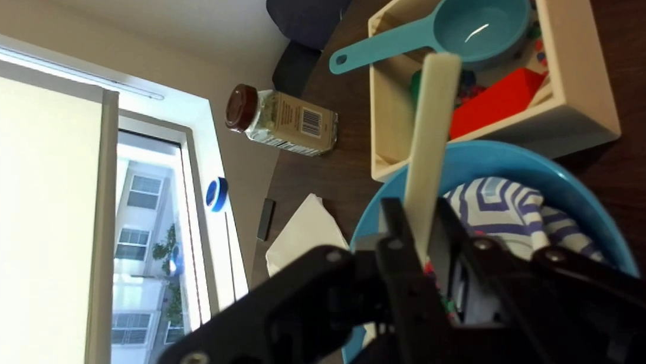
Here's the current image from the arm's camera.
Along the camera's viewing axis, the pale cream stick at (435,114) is 14.2 centimetres out.
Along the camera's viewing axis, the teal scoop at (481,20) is 28.9 centimetres out.
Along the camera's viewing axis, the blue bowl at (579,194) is 17.8 centimetres out.
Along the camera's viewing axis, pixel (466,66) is 27.9 centimetres out.
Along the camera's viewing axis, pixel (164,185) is 157.6 centimetres out.
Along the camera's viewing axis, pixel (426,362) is 7.4 centimetres out.
